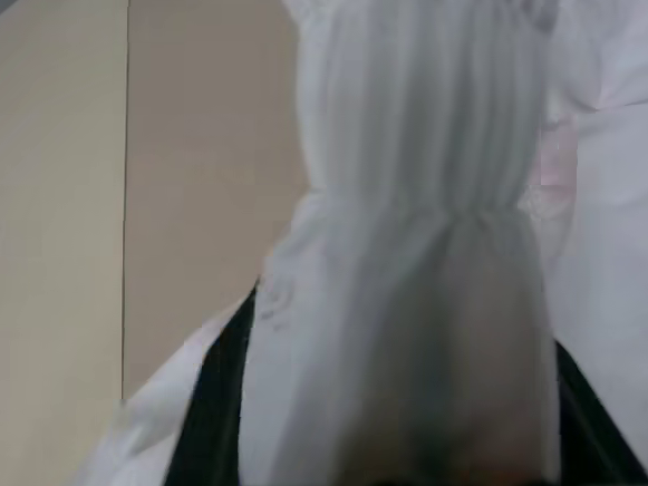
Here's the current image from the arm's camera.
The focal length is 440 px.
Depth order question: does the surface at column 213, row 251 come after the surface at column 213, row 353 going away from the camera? Yes
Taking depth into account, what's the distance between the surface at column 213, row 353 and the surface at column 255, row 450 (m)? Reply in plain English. The direct distance between the surface at column 213, row 353 and the surface at column 255, row 450 works out to 0.017 metres.
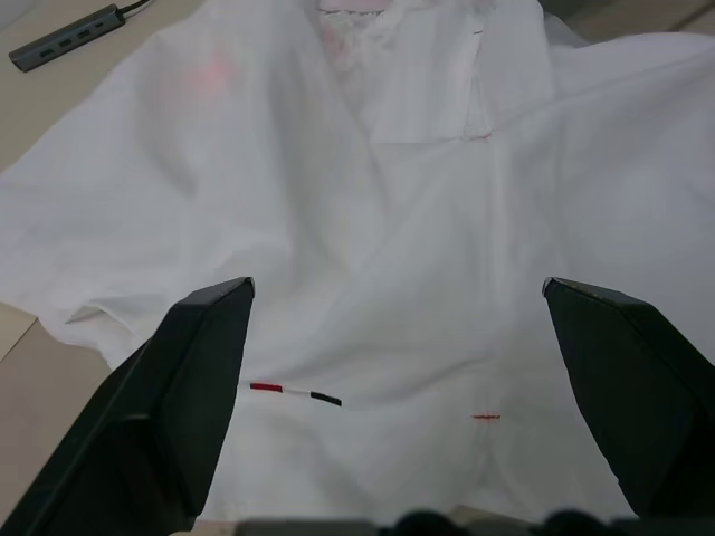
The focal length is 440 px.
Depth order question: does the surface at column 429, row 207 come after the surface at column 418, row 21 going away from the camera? No
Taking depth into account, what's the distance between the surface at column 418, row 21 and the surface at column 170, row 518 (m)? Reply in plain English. The direct distance between the surface at column 418, row 21 and the surface at column 170, row 518 works out to 0.285 metres.
